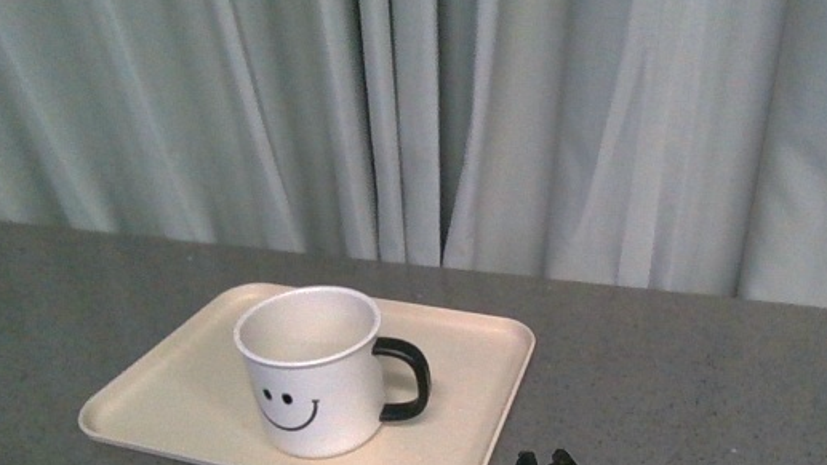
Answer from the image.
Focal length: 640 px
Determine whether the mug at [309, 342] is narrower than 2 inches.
no
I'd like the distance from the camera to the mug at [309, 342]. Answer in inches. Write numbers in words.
eighteen inches
